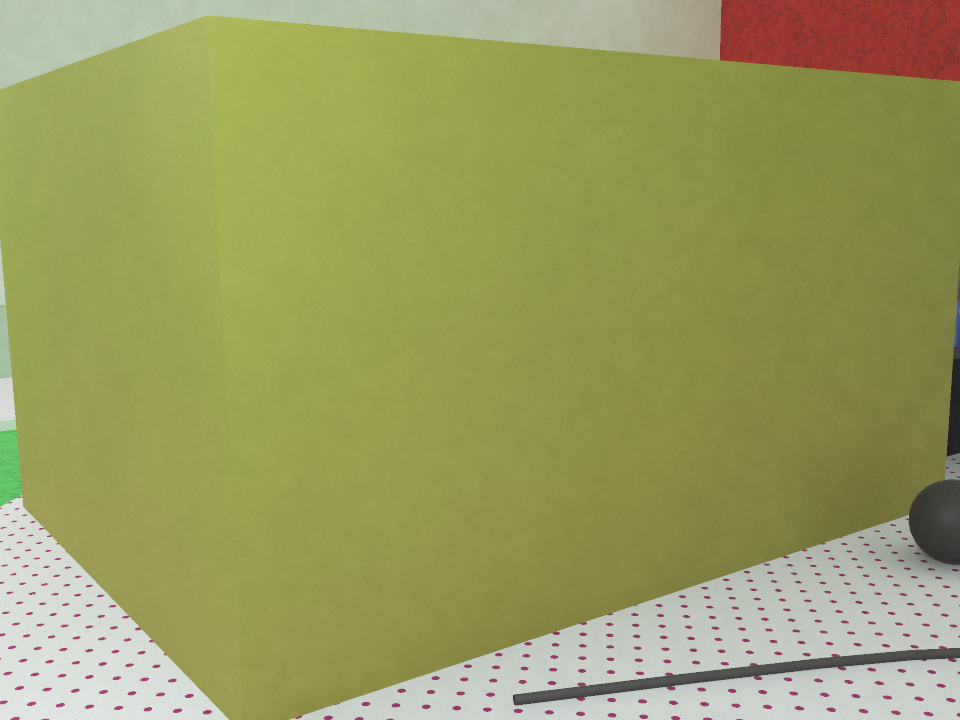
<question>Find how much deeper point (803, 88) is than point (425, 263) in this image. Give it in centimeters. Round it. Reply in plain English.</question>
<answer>It's 10 cm farther away.</answer>
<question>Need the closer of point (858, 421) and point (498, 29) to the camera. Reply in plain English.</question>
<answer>Looks like point (858, 421).</answer>
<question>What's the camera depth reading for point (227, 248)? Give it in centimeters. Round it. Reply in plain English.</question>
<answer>It's roughly 31 cm from the lens.</answer>
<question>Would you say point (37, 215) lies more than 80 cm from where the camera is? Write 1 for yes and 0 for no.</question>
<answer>0</answer>
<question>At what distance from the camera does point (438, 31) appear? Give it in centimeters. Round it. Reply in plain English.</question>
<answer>That's 446 cm.</answer>
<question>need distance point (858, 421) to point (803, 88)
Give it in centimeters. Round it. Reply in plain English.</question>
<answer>16 cm or so.</answer>
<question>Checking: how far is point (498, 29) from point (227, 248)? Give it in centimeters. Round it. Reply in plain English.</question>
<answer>454 cm</answer>
